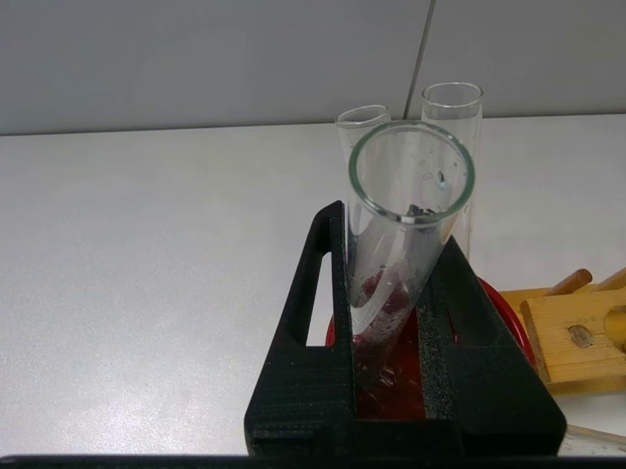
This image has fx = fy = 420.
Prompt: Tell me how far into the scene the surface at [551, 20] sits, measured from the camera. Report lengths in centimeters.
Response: 26.1 centimeters

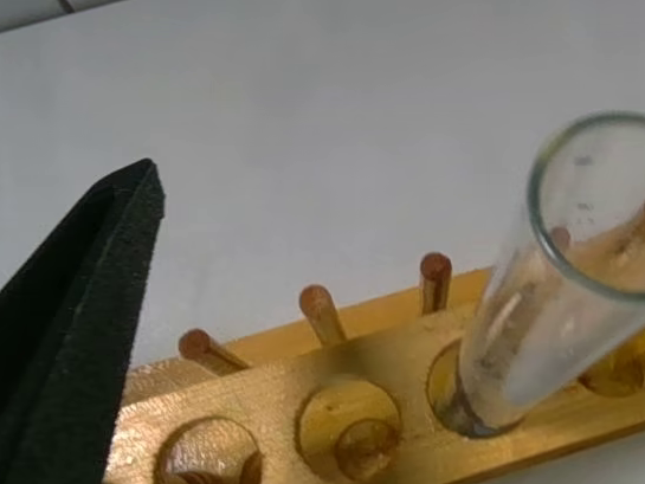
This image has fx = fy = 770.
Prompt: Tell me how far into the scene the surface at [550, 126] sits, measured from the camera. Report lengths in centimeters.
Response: 27.0 centimeters

